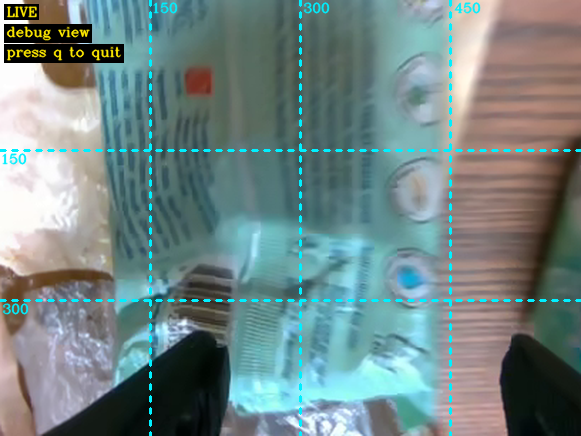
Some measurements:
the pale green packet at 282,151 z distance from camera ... 9 cm
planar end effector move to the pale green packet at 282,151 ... 1 cm to the left; 4 cm up
